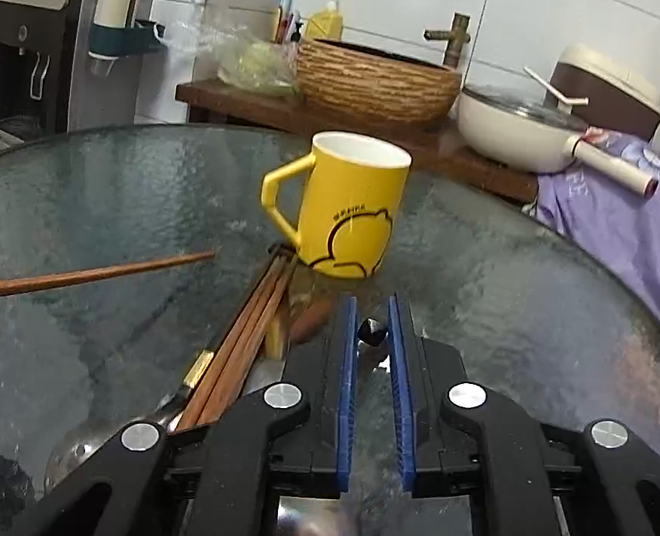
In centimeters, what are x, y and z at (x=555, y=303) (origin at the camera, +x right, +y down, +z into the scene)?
(22.1, 4.2, 42.3)

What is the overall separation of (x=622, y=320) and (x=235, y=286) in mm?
376

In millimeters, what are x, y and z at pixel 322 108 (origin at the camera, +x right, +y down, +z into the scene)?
(-19, -332, 933)

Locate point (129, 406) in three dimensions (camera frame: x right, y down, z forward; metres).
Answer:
(-0.111, 0.080, 0.233)

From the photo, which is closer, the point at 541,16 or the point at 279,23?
the point at 541,16

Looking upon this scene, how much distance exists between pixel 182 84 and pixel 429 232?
0.701 meters

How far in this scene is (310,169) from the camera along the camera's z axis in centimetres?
36.9

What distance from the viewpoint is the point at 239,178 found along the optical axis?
0.543 metres

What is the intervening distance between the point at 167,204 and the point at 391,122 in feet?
1.936

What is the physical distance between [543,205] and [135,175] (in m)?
0.687

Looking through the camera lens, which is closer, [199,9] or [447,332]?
[447,332]

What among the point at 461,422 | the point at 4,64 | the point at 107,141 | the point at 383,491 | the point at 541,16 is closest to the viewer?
the point at 461,422

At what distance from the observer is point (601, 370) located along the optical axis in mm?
335

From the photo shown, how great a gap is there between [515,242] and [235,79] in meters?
0.749

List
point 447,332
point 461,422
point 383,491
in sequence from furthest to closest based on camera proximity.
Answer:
point 447,332 → point 383,491 → point 461,422

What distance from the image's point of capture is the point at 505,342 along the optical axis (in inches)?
13.96

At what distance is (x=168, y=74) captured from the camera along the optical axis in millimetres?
994

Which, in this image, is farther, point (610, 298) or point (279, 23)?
point (279, 23)

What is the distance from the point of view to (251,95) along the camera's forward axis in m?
0.940

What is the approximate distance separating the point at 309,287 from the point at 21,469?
0.846 ft

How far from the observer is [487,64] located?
112.6 centimetres

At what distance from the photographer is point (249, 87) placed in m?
0.971

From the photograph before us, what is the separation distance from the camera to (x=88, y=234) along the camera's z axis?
366 mm
